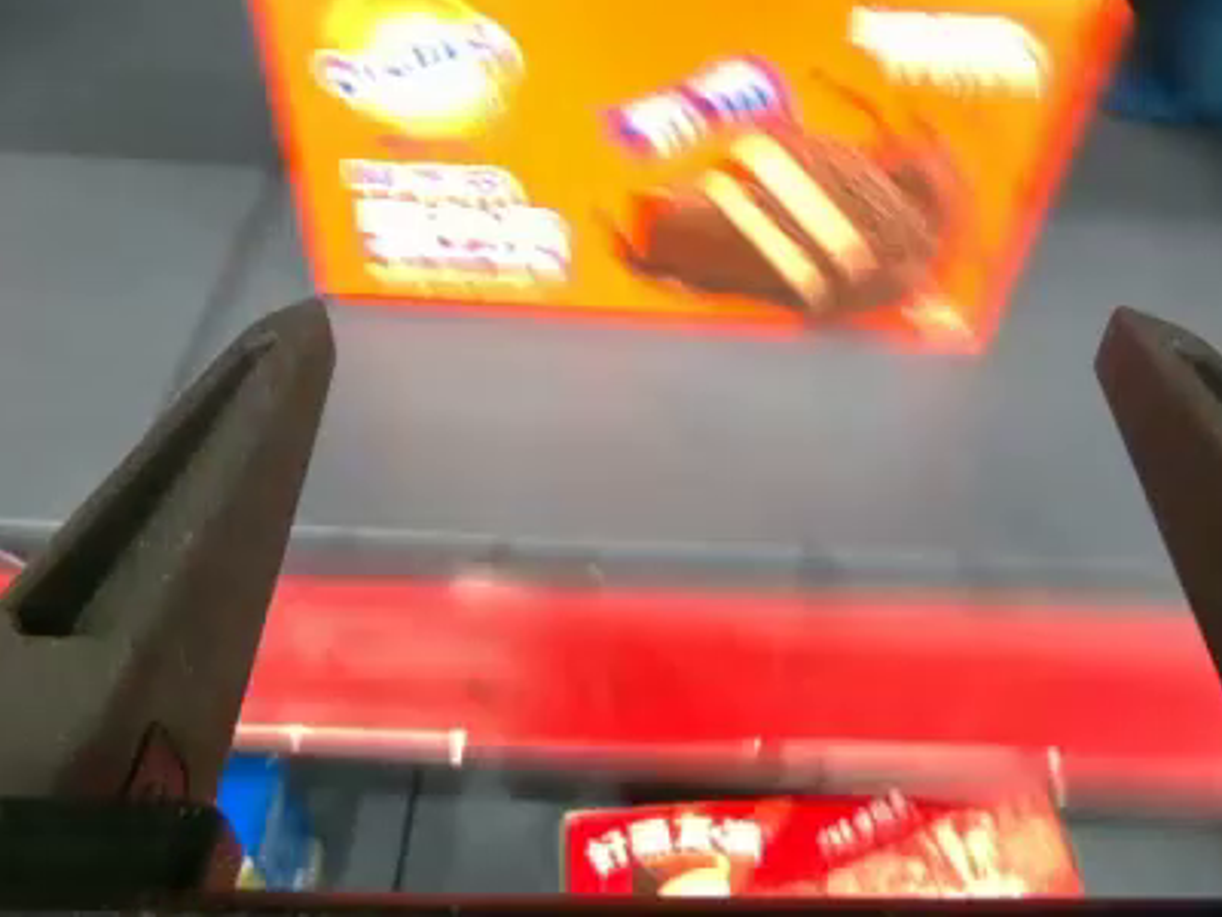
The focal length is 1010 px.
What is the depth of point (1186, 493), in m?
0.10
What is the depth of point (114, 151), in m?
0.30
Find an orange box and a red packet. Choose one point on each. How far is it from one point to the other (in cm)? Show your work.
Orange box: pixel (667, 102), depth ≈ 21.2 cm
Red packet: pixel (829, 845), depth ≈ 46.6 cm
Offset across the image ≈ 29.0 cm
Depth offset = 46.6 - 21.2 = 25.4 cm
Total distance = √(offset across the image² + depth offset²) = √(29.0² + 25.4²) = 38.6 cm
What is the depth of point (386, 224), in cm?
23.3
